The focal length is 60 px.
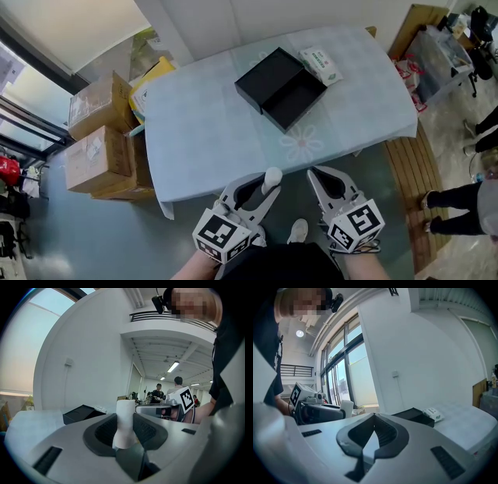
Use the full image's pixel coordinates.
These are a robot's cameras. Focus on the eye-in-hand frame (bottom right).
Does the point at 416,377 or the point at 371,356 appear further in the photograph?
the point at 371,356

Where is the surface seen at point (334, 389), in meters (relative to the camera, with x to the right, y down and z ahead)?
(-1.645, 0.137, 2.120)

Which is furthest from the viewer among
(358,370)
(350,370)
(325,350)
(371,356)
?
(325,350)

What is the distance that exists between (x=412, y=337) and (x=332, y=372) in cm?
285.9

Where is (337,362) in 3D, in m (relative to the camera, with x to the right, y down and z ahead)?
(-1.487, -0.929, 2.050)

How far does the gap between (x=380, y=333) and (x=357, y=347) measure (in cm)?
97.1

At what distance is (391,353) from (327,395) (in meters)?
3.194

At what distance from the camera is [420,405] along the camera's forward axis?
0.712 m

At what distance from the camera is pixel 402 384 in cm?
82.4

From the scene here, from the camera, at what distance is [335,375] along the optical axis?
2.106 metres

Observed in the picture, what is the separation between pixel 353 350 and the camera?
1.703 metres

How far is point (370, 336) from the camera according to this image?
1032 millimetres

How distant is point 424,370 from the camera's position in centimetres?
67.5

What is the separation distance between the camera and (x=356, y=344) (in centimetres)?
157.4

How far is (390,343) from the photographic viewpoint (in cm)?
86.4

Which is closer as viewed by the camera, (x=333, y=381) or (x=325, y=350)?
(x=333, y=381)

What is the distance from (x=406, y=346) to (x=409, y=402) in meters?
0.849
